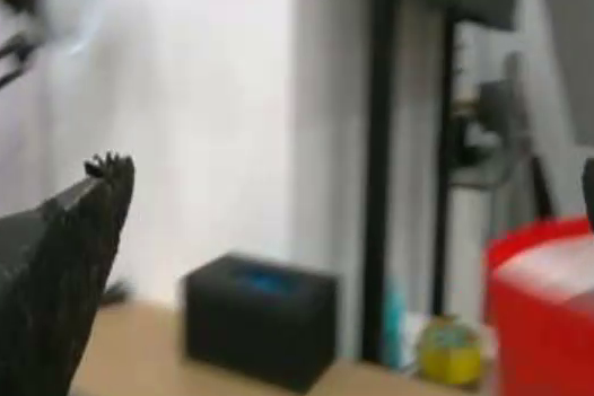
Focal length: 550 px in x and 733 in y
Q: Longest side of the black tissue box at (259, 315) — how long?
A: Approximately 21.8 cm.
